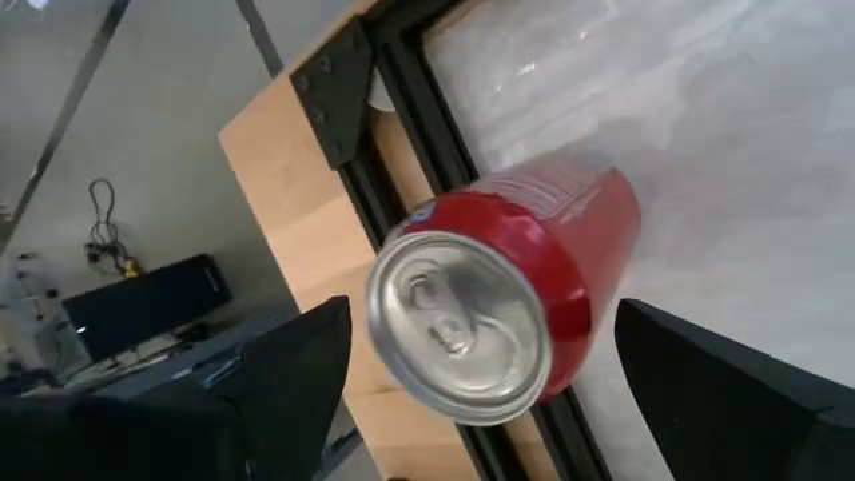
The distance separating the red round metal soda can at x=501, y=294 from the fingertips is 1.2cm.
